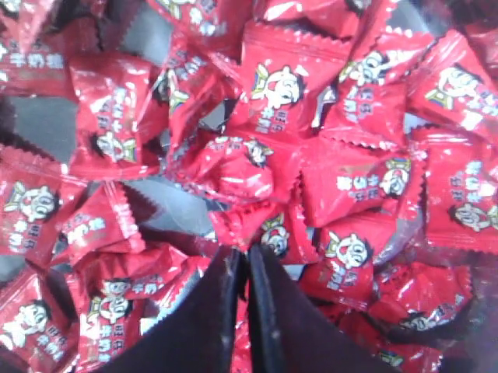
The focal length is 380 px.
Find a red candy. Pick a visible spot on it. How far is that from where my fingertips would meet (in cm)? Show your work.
Where the fingertips would meet: pixel (245, 271), depth ≈ 12.0 cm
Red candy: pixel (422, 297), depth ≈ 13.3 cm
Ahead = object depth - fingertip depth = 13.3 - 12.0 = 1.3 cm
Right of the fingertips ≈ 6.1 cm
Down from the fingertips ≈ 1.2 cm
Total distance = √(ahead² + right² + down²) = √(1.3² + 6.1² + 1.2²) = 6.4 cm
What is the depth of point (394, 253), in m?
0.144
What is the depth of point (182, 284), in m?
0.148
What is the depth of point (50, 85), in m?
0.122
